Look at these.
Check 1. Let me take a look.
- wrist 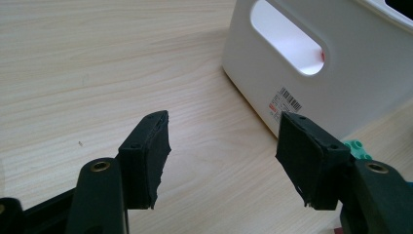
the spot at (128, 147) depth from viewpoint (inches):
3
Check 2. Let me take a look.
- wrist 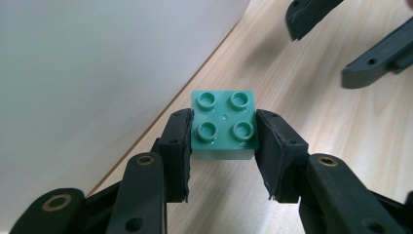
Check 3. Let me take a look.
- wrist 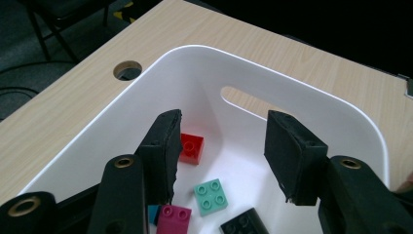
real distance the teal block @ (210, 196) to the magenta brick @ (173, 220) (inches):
2
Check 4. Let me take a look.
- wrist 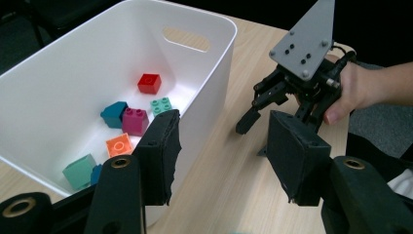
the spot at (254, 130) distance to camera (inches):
14
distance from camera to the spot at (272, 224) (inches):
10
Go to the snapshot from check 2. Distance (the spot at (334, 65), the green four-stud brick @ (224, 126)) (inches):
6
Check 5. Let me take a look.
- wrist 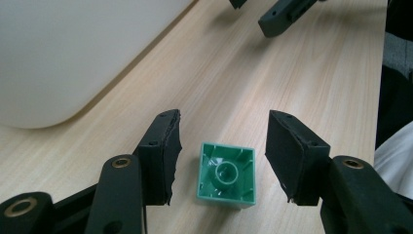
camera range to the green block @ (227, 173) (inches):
5
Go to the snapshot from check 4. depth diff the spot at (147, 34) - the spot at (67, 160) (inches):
2
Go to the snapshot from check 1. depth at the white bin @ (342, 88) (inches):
6
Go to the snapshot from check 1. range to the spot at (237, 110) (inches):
10
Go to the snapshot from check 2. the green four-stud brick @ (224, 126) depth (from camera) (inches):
4
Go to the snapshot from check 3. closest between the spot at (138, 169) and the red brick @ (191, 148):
spot at (138, 169)
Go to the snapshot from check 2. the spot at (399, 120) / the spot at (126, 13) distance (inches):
8
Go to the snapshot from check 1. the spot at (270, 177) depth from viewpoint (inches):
8
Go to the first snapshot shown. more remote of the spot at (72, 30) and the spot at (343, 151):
spot at (72, 30)
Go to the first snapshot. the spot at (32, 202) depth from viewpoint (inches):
6
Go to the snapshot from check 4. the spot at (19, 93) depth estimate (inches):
9
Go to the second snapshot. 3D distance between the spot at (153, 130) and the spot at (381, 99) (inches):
7
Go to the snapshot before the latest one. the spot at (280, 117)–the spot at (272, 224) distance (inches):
9
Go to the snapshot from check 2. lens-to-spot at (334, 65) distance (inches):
7
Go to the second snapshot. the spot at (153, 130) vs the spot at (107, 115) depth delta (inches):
2
